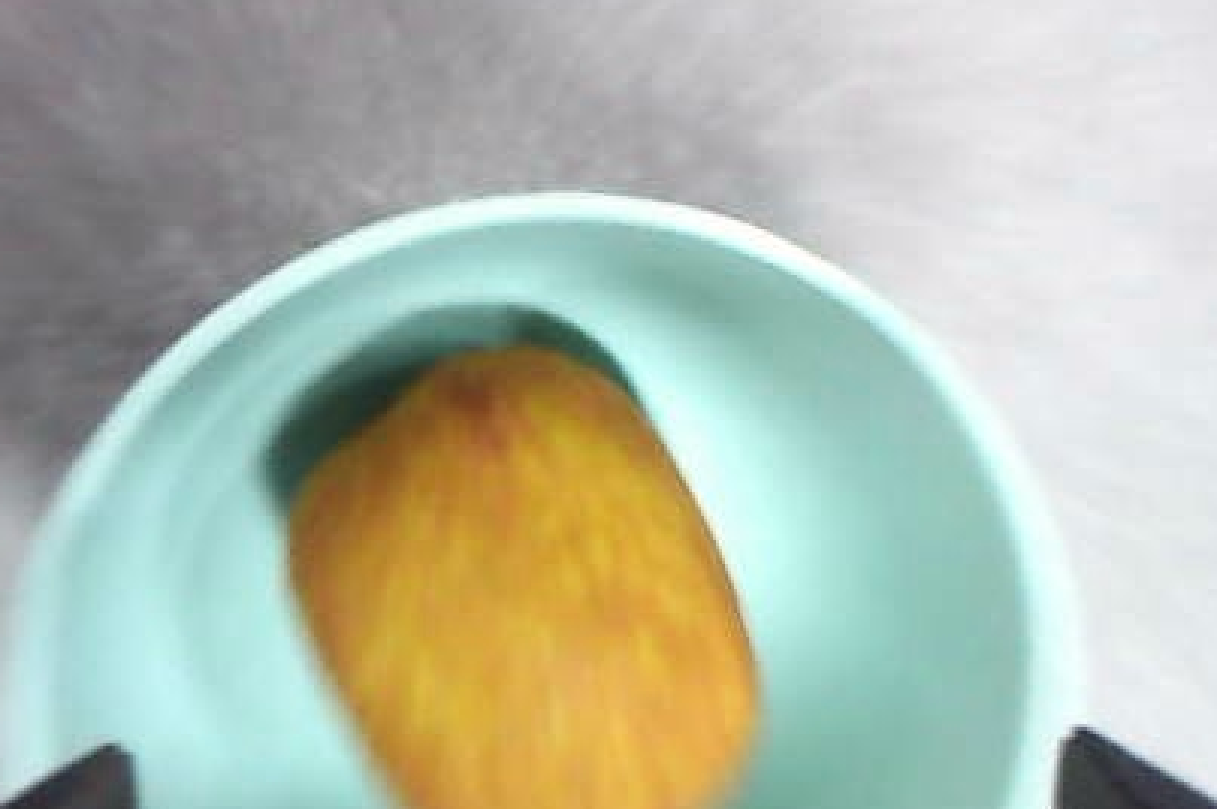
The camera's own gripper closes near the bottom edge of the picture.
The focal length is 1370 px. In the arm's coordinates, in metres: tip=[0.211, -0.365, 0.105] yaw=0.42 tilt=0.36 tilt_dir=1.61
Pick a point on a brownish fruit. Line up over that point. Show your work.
Brownish fruit: at (508, 581)
Spot straight below the gripper: (559, 678)
Error right in the picture ~ -0.006 m
Error up in the picture ~ 0.013 m
Picture right, in the arm's axes = (cos(yaw), sin(yaw)) = (cos(0.42), sin(0.42)) = (0.913, 0.408)
Picture up, in the arm's axes = (-sin(yaw), cos(yaw)) = (-0.408, 0.913)
Move = error right * picture right + error up * picture up = -0.006 * (0.913, 0.408) + 0.013 * (-0.408, 0.913) = (-0.011, 0.009) m
Target = tip + move = (0.211, -0.365) + (-0.011, 0.009) = (0.200, -0.356) m
Distance to move = sqrt((-0.011)**2 + 0.009**2) = 0.014 m
Lined up before the move (within 0.02 m)? 0.014 < 0.02, so yes
